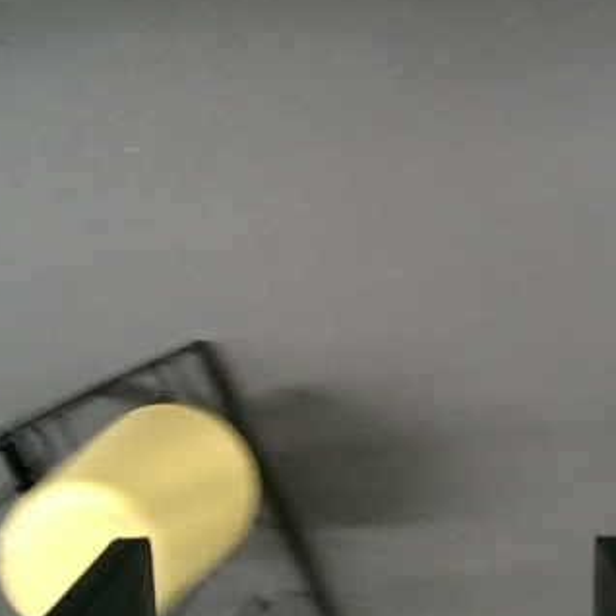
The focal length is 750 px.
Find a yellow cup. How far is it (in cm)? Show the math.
Pixel: (167, 475)
Edge pixels: (22, 614), (237, 434)
Span in pixels = sqrt((237 - 22)^2 + (614 - 434)^2) = 280 px
True span ≈ 10.3 cm
Depth = focal length * true span / span in pixels = 750 * 10.3 / 280 = 27.6 cm
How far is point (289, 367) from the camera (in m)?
0.385
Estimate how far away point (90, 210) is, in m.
0.382
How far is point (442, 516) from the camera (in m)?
0.391
